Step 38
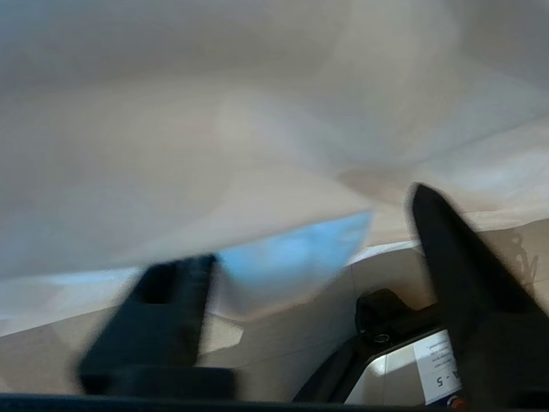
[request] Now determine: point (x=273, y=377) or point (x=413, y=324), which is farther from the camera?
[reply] point (x=273, y=377)
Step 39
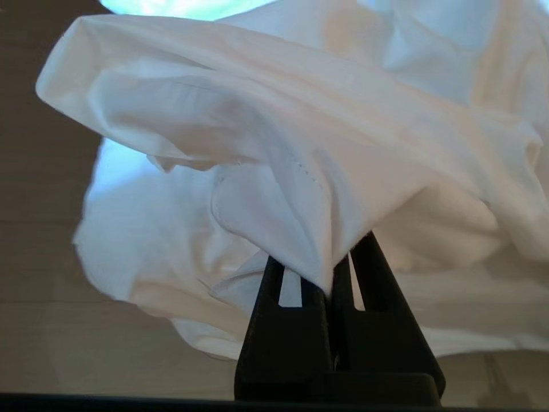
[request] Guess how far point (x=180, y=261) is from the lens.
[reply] roughly 39.1 centimetres
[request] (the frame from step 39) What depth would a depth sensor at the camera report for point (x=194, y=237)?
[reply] roughly 39.1 centimetres
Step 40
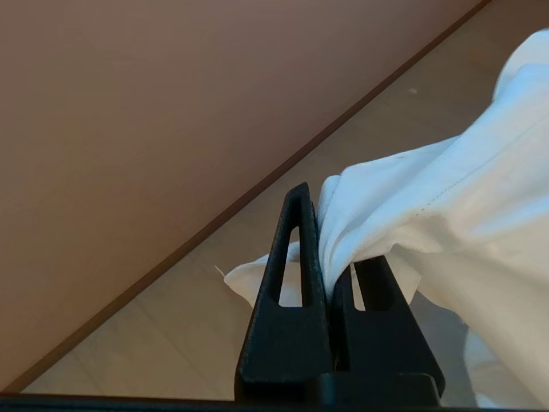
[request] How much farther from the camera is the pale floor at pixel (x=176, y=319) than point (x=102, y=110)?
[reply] roughly 37.4 centimetres
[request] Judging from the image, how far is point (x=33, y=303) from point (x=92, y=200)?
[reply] roughly 25.0 centimetres
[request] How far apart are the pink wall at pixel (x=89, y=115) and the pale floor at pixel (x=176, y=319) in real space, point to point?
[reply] roughly 60.8 centimetres
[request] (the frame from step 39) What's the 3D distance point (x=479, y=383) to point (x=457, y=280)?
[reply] roughly 65.2 centimetres
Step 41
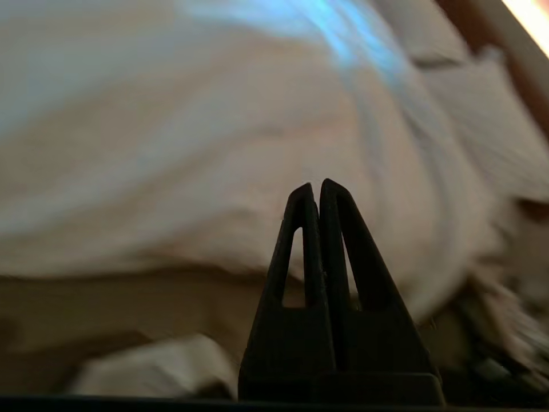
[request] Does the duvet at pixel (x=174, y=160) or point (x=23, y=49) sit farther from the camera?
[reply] the duvet at pixel (x=174, y=160)
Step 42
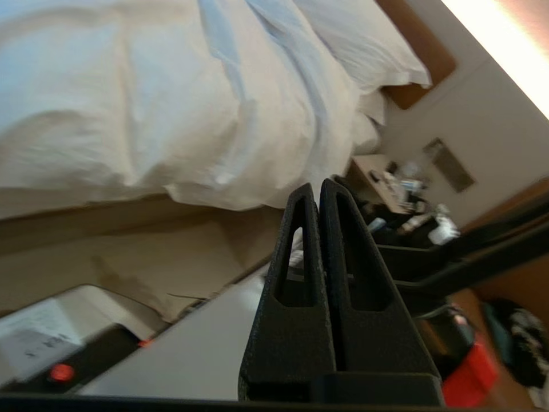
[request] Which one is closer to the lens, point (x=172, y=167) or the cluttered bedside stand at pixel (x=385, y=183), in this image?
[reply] point (x=172, y=167)
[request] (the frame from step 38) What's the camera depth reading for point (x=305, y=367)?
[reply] roughly 71.6 centimetres
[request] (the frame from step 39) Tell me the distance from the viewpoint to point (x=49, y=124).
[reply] roughly 103.5 centimetres
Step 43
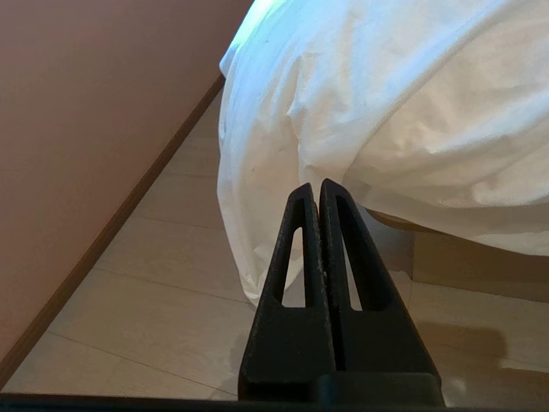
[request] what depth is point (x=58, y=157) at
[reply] roughly 96.0 centimetres
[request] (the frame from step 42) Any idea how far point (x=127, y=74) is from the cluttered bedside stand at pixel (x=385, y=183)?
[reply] roughly 100.0 centimetres
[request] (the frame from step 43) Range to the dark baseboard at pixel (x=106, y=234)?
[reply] roughly 111.0 centimetres
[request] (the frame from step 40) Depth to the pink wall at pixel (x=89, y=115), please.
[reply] roughly 64.1 centimetres
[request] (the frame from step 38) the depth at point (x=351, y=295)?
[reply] roughly 71.8 centimetres
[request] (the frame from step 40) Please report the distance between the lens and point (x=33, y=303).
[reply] roughly 76.6 centimetres
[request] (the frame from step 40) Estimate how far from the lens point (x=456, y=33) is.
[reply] roughly 172.3 centimetres
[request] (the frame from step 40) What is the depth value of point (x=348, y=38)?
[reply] roughly 108.2 centimetres
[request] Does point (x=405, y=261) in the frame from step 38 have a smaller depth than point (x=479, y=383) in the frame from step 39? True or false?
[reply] true
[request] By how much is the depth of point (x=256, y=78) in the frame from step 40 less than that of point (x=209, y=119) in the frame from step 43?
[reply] 52.6 centimetres
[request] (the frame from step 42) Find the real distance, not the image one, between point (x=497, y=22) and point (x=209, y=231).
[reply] roughly 120.6 centimetres
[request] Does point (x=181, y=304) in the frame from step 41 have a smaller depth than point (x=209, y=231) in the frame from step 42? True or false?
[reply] true
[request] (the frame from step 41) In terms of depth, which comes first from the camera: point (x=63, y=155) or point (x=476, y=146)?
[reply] point (x=63, y=155)
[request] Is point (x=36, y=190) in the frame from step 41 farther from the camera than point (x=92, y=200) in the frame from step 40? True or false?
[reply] false
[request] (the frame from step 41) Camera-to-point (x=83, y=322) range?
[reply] roughly 85.7 centimetres
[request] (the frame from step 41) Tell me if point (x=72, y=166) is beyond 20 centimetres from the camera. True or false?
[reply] true
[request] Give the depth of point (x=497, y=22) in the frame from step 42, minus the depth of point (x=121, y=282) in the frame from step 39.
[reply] 81.2 centimetres
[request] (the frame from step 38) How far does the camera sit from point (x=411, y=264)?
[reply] roughly 75.3 centimetres
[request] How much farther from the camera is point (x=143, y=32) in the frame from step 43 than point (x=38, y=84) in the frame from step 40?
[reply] 63.0 centimetres
